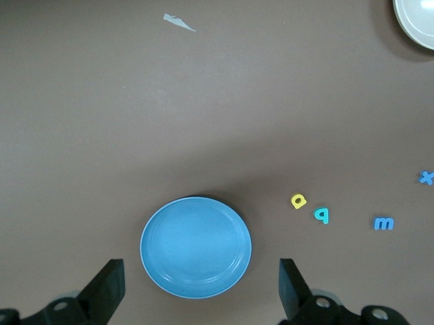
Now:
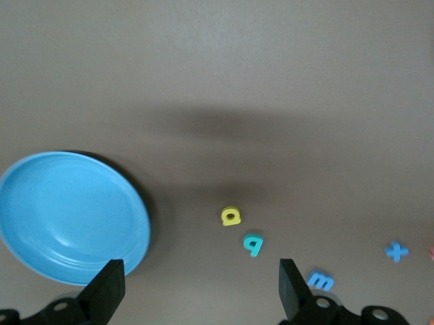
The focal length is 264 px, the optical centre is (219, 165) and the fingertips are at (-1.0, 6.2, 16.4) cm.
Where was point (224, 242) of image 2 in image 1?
[302, 221]
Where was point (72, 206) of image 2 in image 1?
[188, 238]
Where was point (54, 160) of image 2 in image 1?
[169, 210]
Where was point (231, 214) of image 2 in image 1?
[298, 199]
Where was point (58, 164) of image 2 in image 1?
[172, 211]
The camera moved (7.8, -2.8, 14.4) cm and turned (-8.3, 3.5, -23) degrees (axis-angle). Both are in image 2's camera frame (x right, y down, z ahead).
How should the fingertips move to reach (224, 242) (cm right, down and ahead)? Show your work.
In image 1: (302, 221)
Lens distortion: small
Without the rotation = (302, 221) rotated by (8.3, -3.5, 23) degrees = (263, 206)
Shift in x = 263 - 224 = 39 px
Pixels from centre = 263 - 219 = 44 px
Depth = (focal length × move right - pixels from centre × move ahead) / shift = (264 × 7.8 - 44 × 14.4) / 39 = (2059.2 - 633.6) / 39 = 1425.6 / 39 = 36.6 cm
Right of the camera = (x - centre x) × depth / focal length = (224 - 219) × 36.6 / 264 = 0.7 cm
Down from the camera = (y - centre y) × depth / focal length = (242 - 165) × 36.6 / 264 = 10.7 cm
Offset = (right, down, depth) - fingertips = (0.7, 10.7, 36.6) - (-1.0, 6.2, 16.4) = (1.7, 4.5, 20.2) cm
Between the fingers? no
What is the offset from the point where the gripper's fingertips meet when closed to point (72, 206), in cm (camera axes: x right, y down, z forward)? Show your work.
In image 1: (188, 238)
Lens distortion: small
Without the rotation = (188, 238) rotated by (8.3, -3.5, 23) degrees = (155, 179)
Shift in x = 155 - 72 = 83 px
Pixels from centre = 155 - 219 = -64 px
Depth = (focal length × move right - pixels from centre × move ahead) / shift = (264 × 7.8 - (-64) × 14.4) / 83 = (2059.2 - (-921.6)) / 83 = 2980.8 / 83 = 35.9 cm
Right of the camera = (x - centre x) × depth / focal length = (72 - 219) × 35.9 / 264 = -20.0 cm
Down from the camera = (y - centre y) × depth / focal length = (206 - 165) × 35.9 / 264 = 5.6 cm
Offset = (right, down, depth) - fingertips = (-20.0, 5.6, 35.9) - (-1.0, 6.2, 16.4) = (-19.0, -0.6, 19.5) cm
Between the fingers? no
